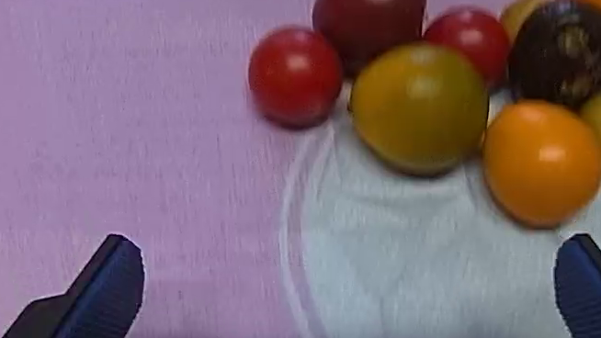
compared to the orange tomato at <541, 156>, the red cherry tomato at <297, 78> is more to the left in this shot.
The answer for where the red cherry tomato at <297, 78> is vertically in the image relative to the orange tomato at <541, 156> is up.
